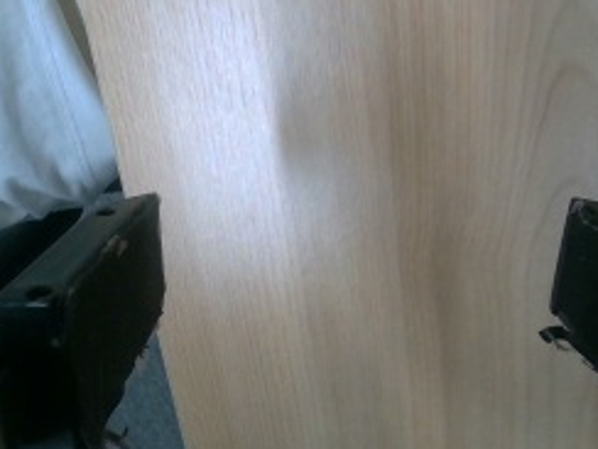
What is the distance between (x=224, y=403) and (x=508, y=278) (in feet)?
0.329

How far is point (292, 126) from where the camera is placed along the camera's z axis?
146 millimetres

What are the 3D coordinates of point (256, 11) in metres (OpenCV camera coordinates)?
(-0.011, -0.056, 0.137)

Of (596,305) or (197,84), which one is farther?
(197,84)

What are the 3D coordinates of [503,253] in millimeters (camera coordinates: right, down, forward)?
(58, 8, 149)

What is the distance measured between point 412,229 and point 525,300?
39 mm

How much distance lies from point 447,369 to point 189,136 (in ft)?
0.342

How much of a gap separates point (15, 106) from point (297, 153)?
0.391 feet

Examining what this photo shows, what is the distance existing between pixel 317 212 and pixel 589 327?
0.261 ft

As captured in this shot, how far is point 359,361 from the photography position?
0.551 feet

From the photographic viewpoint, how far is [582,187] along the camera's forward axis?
0.458ft

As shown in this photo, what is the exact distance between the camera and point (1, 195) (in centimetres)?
23.0

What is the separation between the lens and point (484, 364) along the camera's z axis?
0.162m

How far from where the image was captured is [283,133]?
5.78 inches

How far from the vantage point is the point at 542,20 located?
0.127m

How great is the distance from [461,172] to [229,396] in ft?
0.344

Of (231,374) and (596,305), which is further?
(231,374)

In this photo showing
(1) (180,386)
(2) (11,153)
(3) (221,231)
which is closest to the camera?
(3) (221,231)

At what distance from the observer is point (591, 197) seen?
14.0 centimetres

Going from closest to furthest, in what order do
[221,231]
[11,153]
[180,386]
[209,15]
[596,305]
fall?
1. [596,305]
2. [209,15]
3. [221,231]
4. [180,386]
5. [11,153]

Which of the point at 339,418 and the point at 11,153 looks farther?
the point at 11,153

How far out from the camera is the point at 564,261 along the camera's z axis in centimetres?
9.8

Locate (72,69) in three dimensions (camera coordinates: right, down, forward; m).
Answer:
(-0.082, -0.056, 0.191)
